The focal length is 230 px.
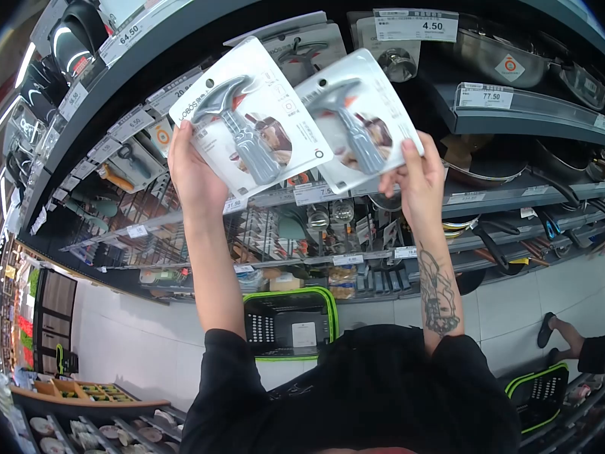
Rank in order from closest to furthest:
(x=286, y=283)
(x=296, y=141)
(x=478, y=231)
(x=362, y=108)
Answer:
(x=296, y=141) → (x=362, y=108) → (x=478, y=231) → (x=286, y=283)

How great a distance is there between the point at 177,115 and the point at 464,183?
56.8 cm

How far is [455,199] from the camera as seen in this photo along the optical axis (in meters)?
0.444

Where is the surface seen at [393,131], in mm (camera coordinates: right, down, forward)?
(119, -126, 274)

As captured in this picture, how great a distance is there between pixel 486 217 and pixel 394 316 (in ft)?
3.122

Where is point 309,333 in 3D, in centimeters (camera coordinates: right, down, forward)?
(4.6, 69.9, 142.6)

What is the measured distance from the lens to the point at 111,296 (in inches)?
83.71

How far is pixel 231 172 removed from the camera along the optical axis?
0.936ft

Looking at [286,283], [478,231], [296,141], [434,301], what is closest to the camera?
[296,141]

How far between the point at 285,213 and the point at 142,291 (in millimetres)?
1861

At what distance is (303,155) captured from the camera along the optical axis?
25.4cm

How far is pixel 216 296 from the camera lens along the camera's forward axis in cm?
33.5

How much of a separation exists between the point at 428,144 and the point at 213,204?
0.296 metres

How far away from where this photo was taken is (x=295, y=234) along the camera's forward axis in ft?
2.776

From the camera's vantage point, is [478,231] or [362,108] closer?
[362,108]

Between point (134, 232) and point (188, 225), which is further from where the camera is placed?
point (134, 232)

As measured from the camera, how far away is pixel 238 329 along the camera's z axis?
0.364 metres

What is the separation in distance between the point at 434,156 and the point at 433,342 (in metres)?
0.312

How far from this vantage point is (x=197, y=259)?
30.7 centimetres

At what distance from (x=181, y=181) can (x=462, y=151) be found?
1.939ft

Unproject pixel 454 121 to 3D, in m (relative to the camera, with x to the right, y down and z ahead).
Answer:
(0.213, -0.150, 0.254)

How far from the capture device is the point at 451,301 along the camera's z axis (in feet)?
1.004

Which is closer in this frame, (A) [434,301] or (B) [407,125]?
(B) [407,125]
